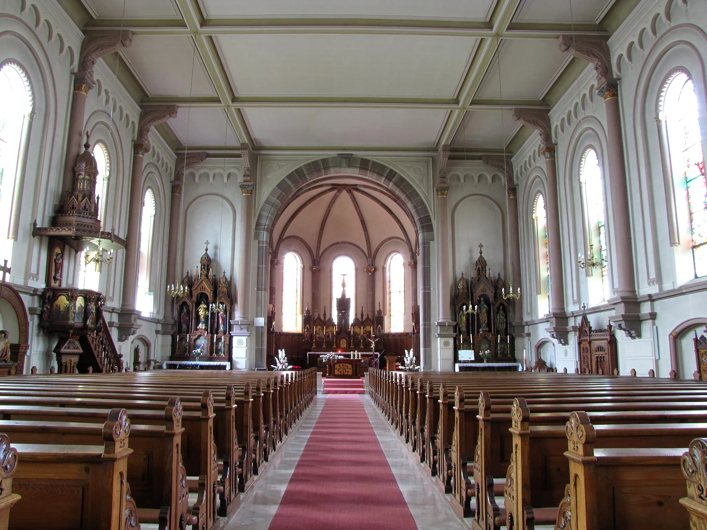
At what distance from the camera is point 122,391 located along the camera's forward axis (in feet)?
16.7

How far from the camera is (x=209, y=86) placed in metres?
14.9

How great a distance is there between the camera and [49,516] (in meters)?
2.21

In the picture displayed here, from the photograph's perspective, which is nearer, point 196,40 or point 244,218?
point 196,40

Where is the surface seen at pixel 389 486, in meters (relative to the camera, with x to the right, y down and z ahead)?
(0.37, 2.28, 5.31)

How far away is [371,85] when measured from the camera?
48.6 ft

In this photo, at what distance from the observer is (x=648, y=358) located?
424 inches

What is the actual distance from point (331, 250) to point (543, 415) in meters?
25.2

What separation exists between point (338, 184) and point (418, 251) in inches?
254

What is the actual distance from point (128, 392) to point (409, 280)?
22.5 m

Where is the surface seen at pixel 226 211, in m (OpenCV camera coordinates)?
(-4.73, -1.99, 19.32)

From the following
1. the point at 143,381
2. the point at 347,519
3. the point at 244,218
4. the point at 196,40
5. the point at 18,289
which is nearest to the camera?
the point at 347,519

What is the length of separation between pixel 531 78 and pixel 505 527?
43.6ft

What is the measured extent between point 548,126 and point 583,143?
2.04m

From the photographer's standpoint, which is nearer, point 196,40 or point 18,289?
point 18,289

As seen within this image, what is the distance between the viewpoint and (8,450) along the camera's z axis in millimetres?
1587

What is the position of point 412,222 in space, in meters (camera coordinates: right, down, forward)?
(2.33, -1.68, 20.35)

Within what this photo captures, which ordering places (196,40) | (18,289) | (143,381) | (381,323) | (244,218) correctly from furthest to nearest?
(381,323) > (244,218) > (196,40) > (18,289) > (143,381)

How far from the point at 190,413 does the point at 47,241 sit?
8835mm

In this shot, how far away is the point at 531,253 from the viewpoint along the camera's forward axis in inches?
695

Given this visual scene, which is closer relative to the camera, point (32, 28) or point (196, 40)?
point (32, 28)

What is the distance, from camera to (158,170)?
57.2 feet

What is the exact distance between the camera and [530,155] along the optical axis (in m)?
17.7
